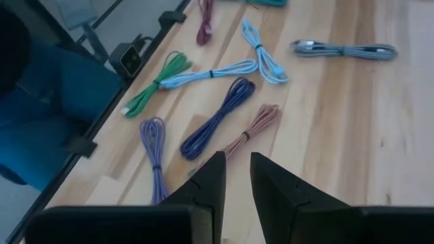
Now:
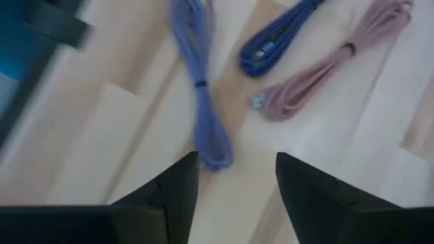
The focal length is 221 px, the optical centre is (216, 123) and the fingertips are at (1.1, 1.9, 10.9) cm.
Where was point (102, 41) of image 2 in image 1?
[102, 151]
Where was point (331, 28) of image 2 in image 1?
[236, 124]
